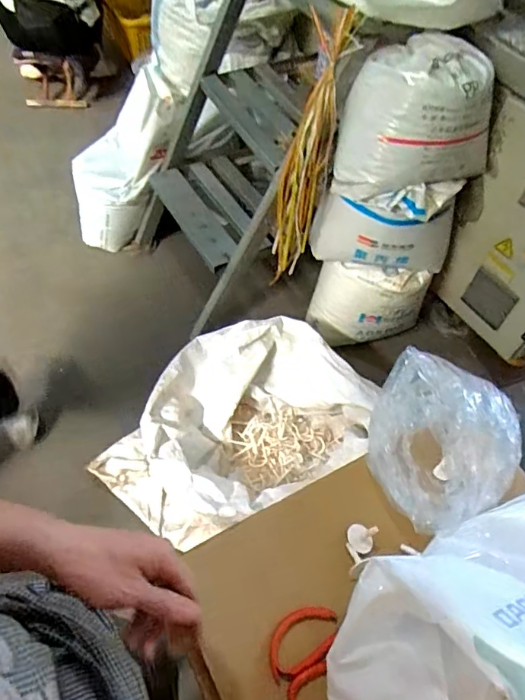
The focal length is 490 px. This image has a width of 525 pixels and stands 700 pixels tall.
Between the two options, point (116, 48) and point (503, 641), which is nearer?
point (503, 641)

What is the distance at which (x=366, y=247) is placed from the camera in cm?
130.8

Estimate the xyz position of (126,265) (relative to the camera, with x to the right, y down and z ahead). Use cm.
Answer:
(-51.1, -31.6, 183.1)

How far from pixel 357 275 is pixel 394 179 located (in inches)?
11.55

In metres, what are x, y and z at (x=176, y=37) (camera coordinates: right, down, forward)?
(-0.281, -1.016, 1.583)

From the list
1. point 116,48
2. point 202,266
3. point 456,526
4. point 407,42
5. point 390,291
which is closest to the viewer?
point 456,526

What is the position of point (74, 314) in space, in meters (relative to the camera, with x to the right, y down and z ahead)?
(-0.705, -0.133, 1.831)

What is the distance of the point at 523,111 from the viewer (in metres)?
1.087

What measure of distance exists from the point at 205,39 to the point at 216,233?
0.663 m

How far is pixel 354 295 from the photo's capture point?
143.1 cm

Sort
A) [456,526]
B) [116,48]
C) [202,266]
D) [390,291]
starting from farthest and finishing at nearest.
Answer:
[116,48], [202,266], [390,291], [456,526]

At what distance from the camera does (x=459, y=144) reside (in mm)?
1100

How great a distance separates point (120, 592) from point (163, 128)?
61.08 inches

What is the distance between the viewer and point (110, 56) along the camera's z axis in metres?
2.234

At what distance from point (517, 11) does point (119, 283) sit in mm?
1459

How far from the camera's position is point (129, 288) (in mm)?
1839

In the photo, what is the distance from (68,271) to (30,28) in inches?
49.14

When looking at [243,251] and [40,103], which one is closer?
[243,251]

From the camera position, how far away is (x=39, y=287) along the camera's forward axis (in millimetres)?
1844

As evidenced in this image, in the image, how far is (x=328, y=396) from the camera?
51.88 inches

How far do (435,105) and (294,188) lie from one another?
37.8 cm

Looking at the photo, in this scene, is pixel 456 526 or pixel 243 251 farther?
pixel 243 251

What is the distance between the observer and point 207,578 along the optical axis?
608mm
